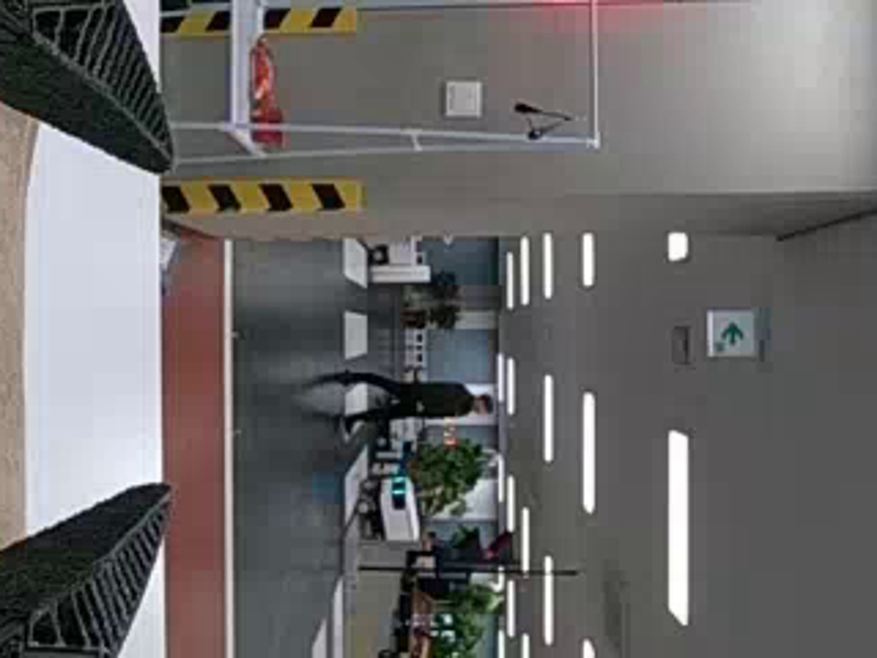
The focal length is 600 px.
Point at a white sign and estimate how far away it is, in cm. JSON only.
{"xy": [733, 324], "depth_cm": 291.0}
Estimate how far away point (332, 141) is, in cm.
206.5
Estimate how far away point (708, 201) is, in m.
2.108
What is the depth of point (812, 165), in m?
1.989
